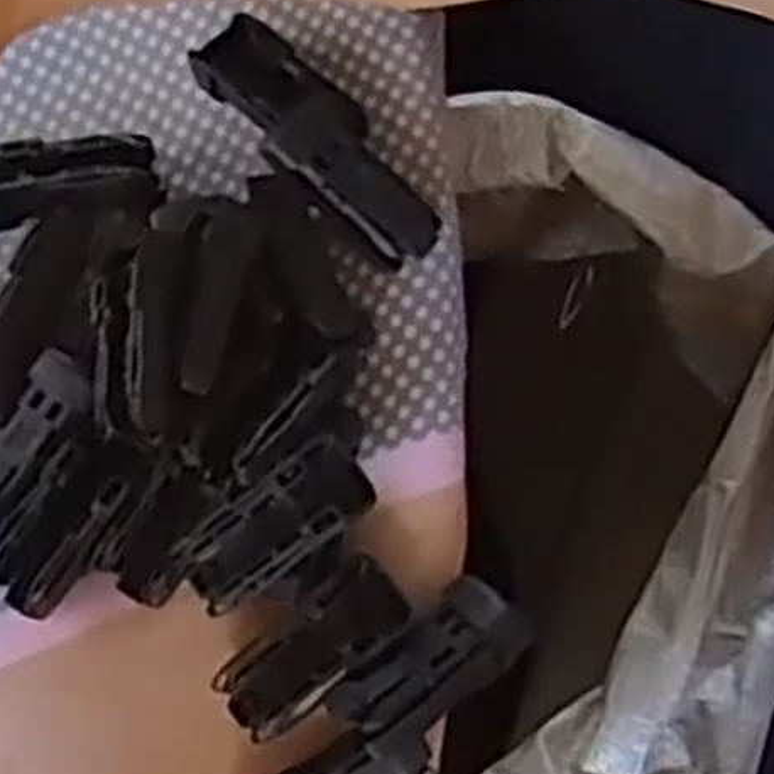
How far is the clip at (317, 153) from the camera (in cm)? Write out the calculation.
Edge pixels: (210, 40), (436, 243)
True size ≈ 7.6 cm
Size in the image = sqrt((436 - 210)^2 + (243 - 40)^2) = 304 px
Focal length ≈ 1330 px
Distance from the camera = focal length * true size / size in the image = 1330 * 7.6 / 304 = 33.2 cm
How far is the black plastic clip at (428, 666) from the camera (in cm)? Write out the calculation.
Edge pixels: (360, 732), (508, 602)
True size ≈ 4.5 cm
Size in the image = sqrt((508 - 360)^2 + (732 - 602)^2) = 197 px
Distance from the camera = focal length * true size / size in the image = 1330 * 4.5 / 197 = 30.4 cm
